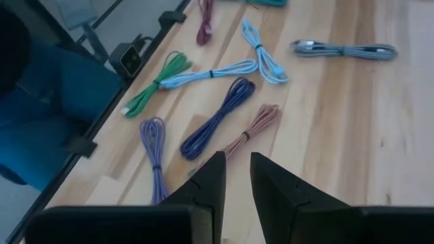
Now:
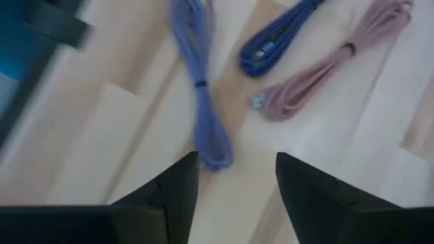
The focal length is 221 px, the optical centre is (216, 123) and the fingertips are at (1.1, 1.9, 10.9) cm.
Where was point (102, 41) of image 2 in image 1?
[102, 151]
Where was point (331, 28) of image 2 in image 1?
[236, 124]
